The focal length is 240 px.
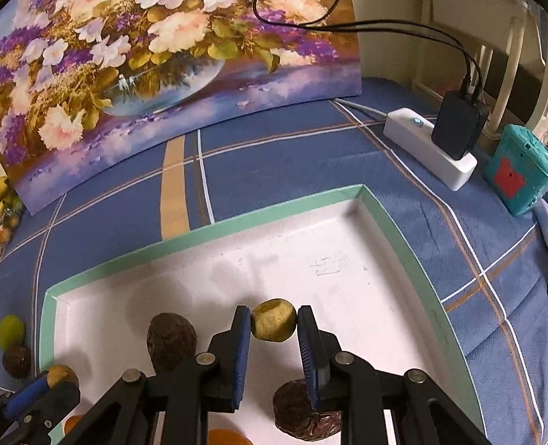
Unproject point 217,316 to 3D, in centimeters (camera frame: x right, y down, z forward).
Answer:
(-3.8, 6.2, 15.1)

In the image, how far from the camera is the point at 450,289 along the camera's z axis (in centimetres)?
14.5

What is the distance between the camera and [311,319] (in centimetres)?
10.2

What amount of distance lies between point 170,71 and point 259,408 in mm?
350

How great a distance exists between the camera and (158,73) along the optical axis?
0.781 feet

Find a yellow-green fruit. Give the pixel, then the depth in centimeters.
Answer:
(273,315), 11.6 centimeters

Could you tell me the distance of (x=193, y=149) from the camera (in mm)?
271

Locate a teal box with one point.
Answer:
(522, 174)

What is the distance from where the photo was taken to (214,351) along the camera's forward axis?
0.079 m

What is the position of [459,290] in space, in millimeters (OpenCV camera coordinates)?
(144, 48, 143)

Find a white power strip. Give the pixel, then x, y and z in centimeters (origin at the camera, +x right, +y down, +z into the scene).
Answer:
(428, 152), at (16.5, -8.0, 21.6)

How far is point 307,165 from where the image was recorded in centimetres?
23.2

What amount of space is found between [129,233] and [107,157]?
16.6 cm

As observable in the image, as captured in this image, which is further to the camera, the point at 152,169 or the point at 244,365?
the point at 152,169

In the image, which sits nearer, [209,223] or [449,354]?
[449,354]

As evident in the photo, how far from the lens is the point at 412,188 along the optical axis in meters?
0.205

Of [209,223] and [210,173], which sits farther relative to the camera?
[210,173]

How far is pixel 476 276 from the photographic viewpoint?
14.6 cm

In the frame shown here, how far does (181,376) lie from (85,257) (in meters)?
0.208

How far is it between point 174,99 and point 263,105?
0.390 ft
